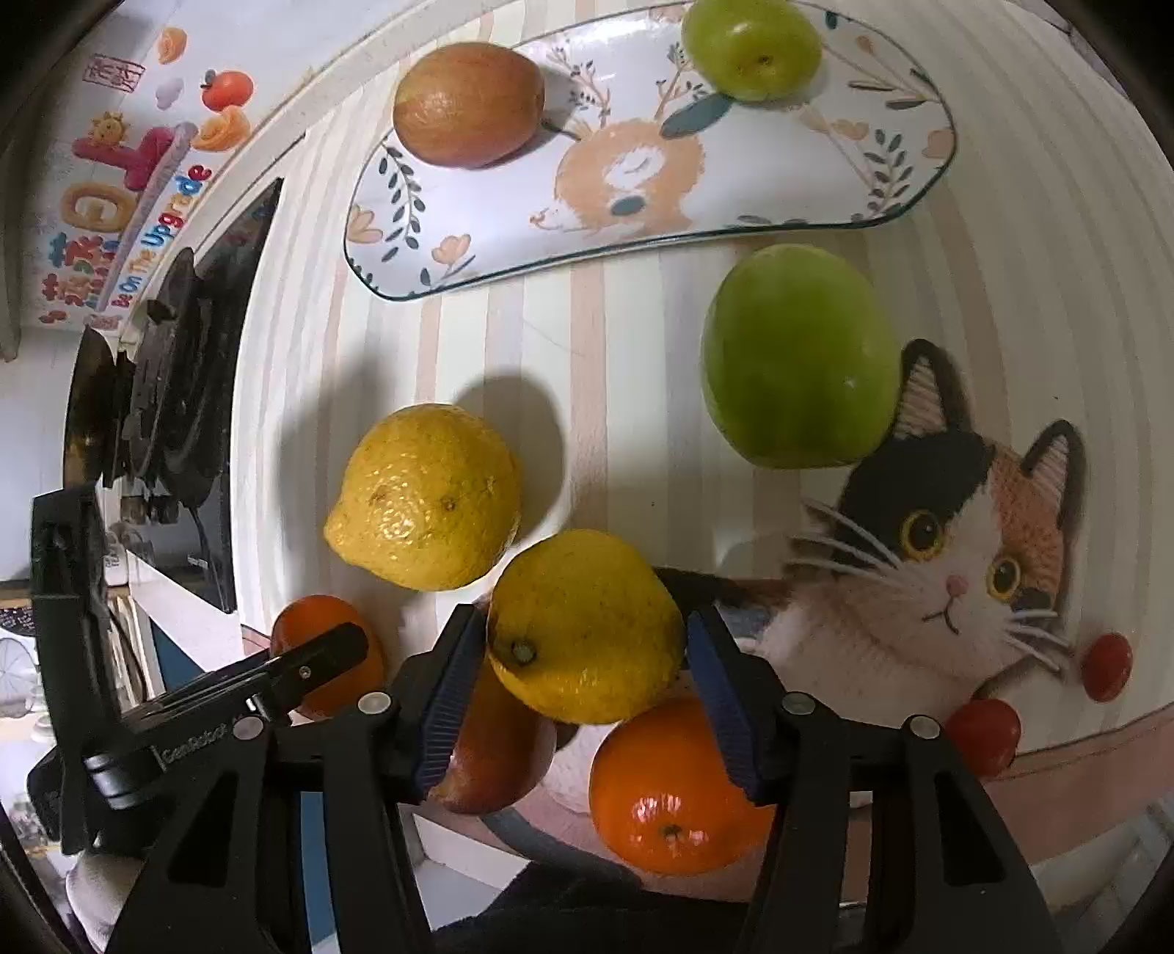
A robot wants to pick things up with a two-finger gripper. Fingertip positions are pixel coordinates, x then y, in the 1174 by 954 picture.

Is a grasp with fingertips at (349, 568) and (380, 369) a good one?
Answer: No

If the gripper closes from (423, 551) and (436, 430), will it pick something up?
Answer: No

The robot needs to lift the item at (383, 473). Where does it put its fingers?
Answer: [[446, 382], [453, 618]]

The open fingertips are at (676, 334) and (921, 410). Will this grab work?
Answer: Yes

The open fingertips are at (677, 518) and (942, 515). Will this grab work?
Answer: No

